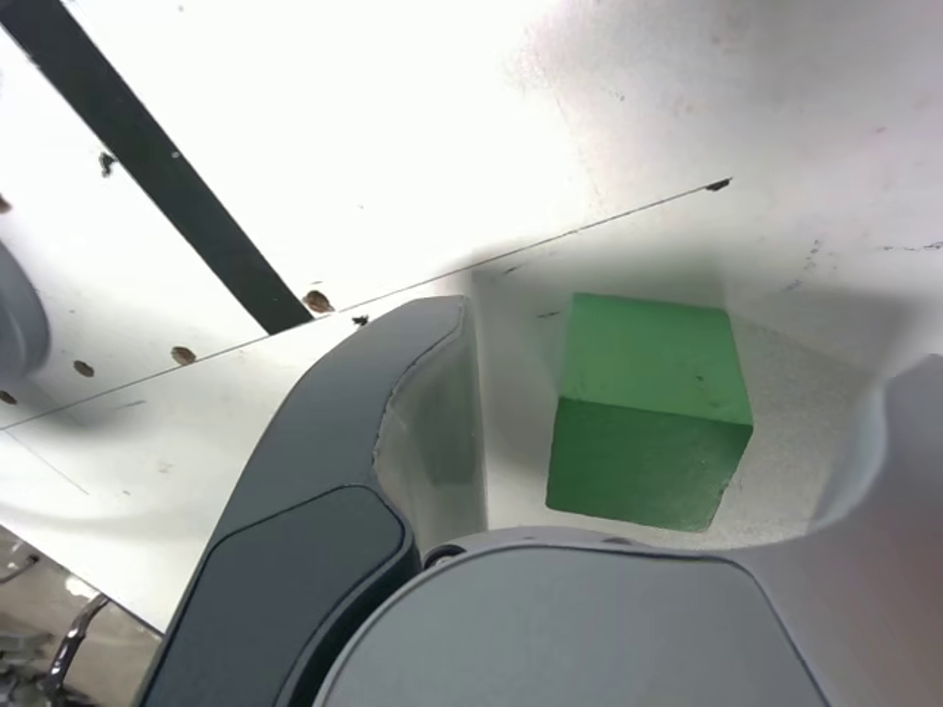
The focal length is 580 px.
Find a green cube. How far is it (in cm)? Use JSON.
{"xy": [653, 427], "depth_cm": 11.1}
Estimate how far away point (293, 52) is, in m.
0.124
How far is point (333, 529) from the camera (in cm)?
7.0
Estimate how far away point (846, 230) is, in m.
0.123
